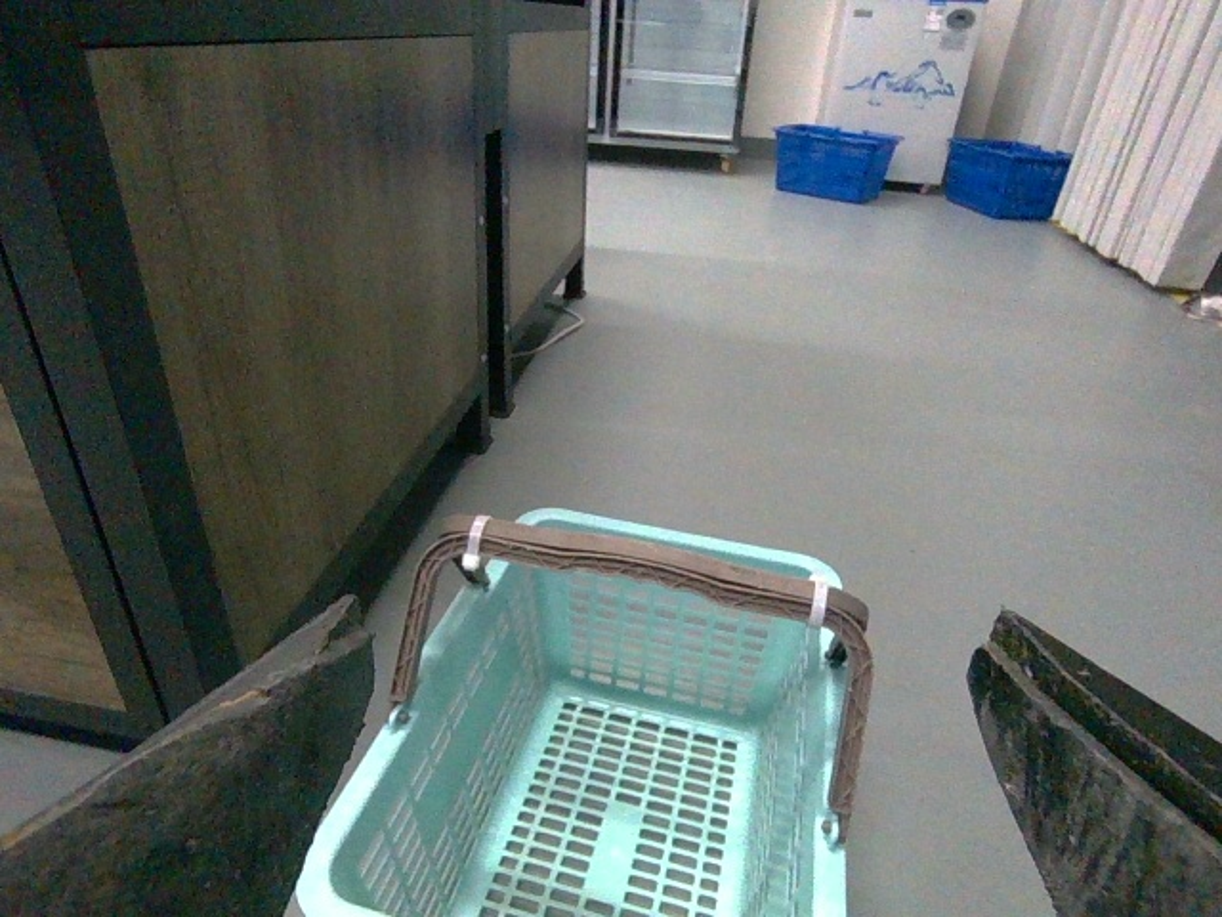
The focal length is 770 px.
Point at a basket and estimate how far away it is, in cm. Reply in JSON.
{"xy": [625, 736], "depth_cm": 70.3}
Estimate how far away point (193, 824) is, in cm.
6.5
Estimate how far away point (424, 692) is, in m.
0.499
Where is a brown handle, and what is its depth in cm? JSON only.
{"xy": [728, 583], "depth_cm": 42.7}
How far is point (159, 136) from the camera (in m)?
0.439
